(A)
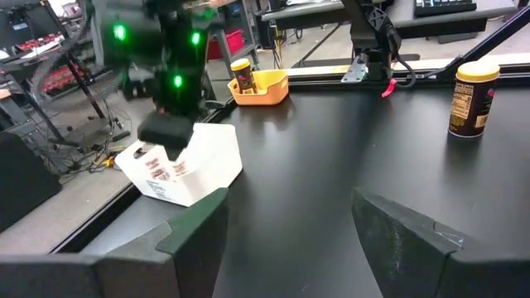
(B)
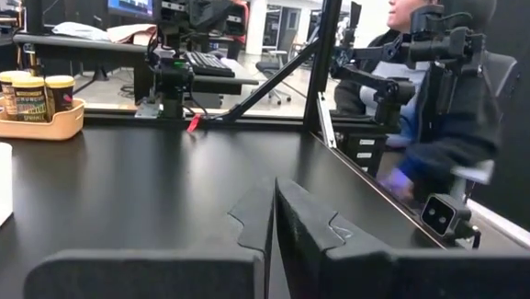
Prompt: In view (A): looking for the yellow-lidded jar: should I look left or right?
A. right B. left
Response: A

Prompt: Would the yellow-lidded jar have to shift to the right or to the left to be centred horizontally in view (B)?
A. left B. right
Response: B

